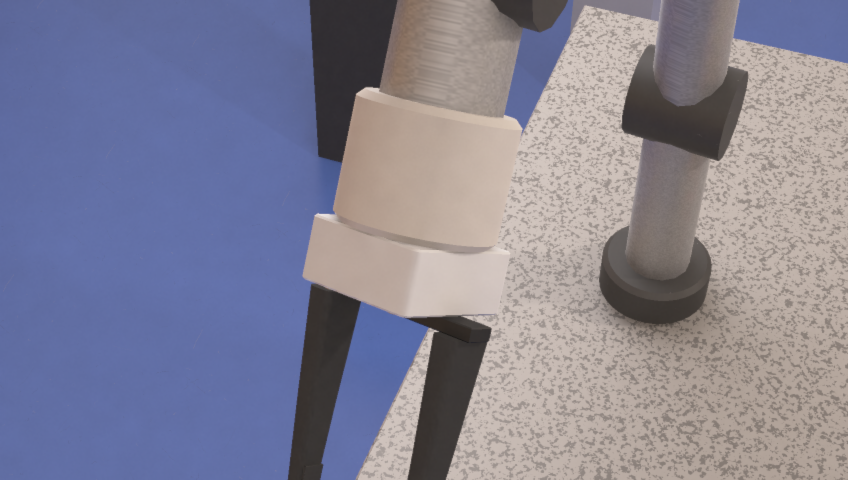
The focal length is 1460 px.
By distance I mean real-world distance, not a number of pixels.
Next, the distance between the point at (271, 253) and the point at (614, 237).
approx. 1.21 metres
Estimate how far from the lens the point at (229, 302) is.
approx. 2.24 metres
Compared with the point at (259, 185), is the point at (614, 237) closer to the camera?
yes
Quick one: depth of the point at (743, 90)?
approx. 1.03 metres
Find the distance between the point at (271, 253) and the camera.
approx. 2.31 metres
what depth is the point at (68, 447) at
approx. 2.04 metres
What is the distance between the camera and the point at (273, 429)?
approx. 2.07 metres
